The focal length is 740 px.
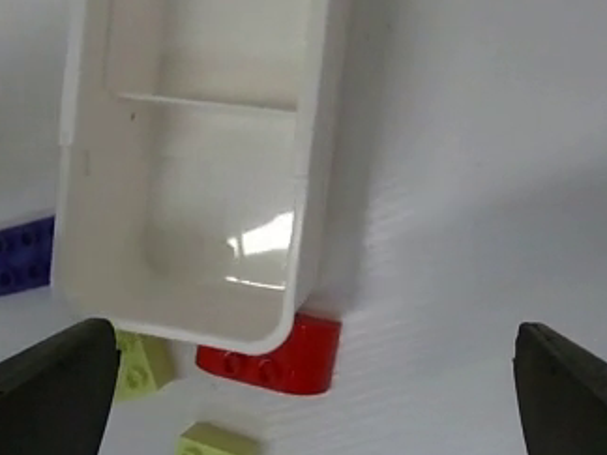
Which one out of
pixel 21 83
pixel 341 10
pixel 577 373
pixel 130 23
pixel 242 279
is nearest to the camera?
pixel 577 373

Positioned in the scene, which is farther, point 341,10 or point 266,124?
point 266,124

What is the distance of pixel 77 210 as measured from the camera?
297mm

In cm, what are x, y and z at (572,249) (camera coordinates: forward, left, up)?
(29.5, -11.0, -0.9)

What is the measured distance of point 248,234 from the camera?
1.083 ft

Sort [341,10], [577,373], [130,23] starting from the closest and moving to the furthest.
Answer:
[577,373], [341,10], [130,23]

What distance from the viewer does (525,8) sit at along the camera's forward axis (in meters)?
0.29

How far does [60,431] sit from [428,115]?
22.2 centimetres

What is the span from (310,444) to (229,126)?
5.78 inches

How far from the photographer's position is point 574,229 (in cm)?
29.5

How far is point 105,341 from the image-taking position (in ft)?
0.49

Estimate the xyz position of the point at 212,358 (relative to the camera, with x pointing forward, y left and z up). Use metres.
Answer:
(0.321, 0.039, -0.057)

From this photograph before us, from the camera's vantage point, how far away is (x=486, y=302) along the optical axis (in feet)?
1.00

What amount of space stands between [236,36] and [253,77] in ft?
0.06

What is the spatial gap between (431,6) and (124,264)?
17.4cm

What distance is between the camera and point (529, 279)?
300 millimetres

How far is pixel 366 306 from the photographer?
31.9 cm

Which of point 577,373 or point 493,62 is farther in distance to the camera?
point 493,62

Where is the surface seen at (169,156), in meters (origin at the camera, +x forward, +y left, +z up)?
(0.337, 0.060, 0.032)

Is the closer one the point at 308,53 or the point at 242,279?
the point at 308,53

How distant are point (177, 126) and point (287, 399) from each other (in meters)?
0.13

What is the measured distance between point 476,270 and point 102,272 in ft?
0.52

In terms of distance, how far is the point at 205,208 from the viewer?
1.098 ft
